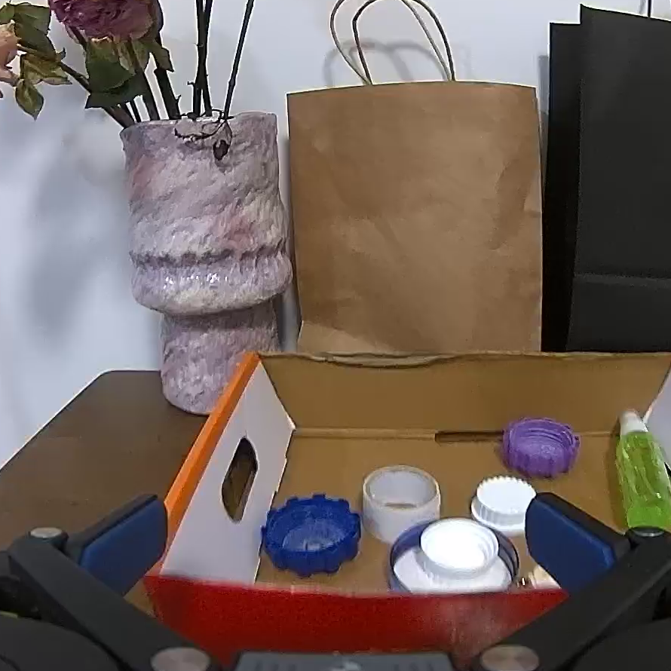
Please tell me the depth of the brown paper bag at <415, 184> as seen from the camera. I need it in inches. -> ~16.6 inches.
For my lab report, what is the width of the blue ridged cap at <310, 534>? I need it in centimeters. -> ~5.3 centimeters.
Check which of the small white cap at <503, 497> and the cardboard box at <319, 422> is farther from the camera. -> The cardboard box.
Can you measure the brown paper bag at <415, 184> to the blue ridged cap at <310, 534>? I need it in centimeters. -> ~27.4 centimeters.
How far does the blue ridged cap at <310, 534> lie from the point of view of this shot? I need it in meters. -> ~0.293 meters.
